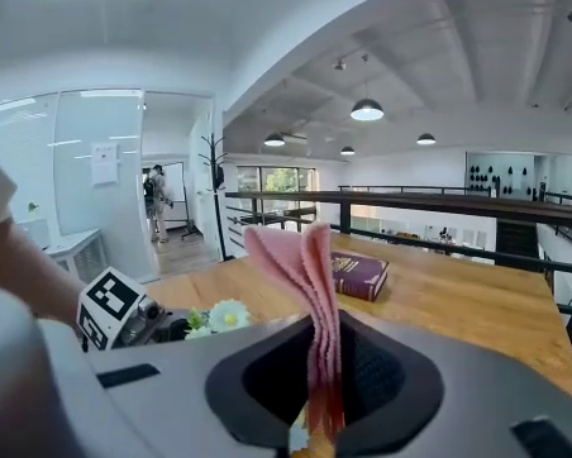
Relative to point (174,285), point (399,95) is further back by 280.8 centimetres.
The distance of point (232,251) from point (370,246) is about 232.6 centimetres.
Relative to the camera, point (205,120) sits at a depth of 256.2 centimetres.
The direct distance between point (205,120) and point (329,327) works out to 318.6 centimetres.
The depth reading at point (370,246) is 76.5 centimetres.
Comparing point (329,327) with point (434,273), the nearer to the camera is point (329,327).
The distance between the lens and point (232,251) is 278.5 centimetres.
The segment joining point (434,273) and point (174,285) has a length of 81.8 centimetres.
